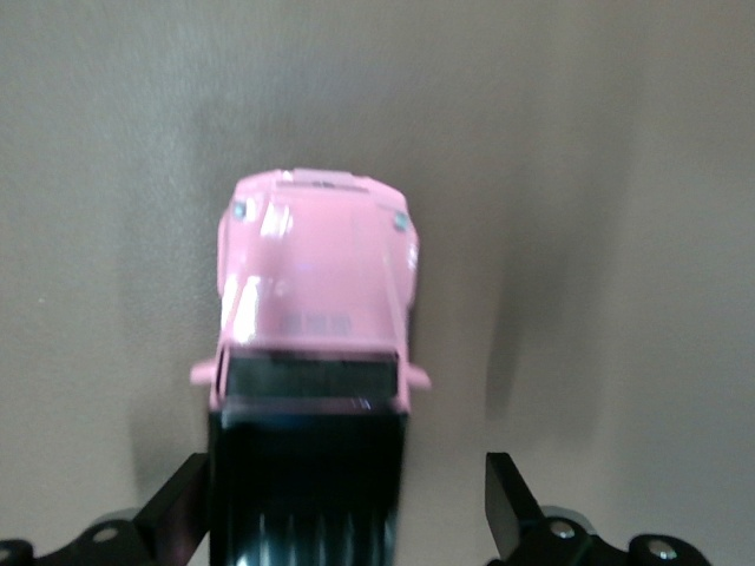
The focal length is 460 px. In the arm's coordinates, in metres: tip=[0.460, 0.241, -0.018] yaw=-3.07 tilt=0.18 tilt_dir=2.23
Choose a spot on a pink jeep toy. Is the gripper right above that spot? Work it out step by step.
Pink jeep toy: pixel (319, 247)
Where the gripper would land: (352, 460)
Gap right in the image ≈ -0.007 m
Gap up in the image ≈ 0.081 m
Image right, in the arm's axes = (cos(yaw), sin(yaw)) = (cos(-3.07), sin(-3.07)) = (-0.997, -0.072)
Image up, in the arm's axes = (-sin(yaw), cos(yaw)) = (0.072, -0.997)
Move = gap right × image right + gap up × image up = -0.007 × (-0.997, -0.072) + 0.081 × (0.072, -0.997) = (0.013, -0.080) m
New position = tip + move = (0.460, 0.241) + (0.013, -0.080) = (0.473, 0.161) m
Distance to move = √(0.013² + (-0.080)²) = 0.081 m
Lined up (within 0.02 m)? 0.081 ≥ 0.02, so no
